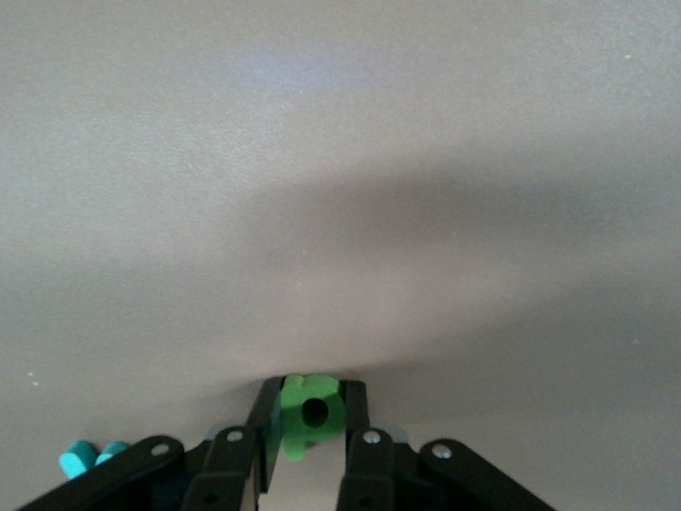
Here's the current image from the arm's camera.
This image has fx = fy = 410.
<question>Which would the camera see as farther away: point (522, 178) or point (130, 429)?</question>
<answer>point (130, 429)</answer>
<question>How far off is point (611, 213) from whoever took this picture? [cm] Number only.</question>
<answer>14.1</answer>
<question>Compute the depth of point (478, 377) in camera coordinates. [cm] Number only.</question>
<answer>15.5</answer>
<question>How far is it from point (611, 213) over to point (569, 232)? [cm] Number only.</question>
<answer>1.5</answer>
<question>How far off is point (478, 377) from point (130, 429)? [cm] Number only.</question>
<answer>13.9</answer>
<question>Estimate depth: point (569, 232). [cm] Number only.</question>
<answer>14.3</answer>
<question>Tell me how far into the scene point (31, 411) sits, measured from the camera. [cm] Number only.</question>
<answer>16.5</answer>
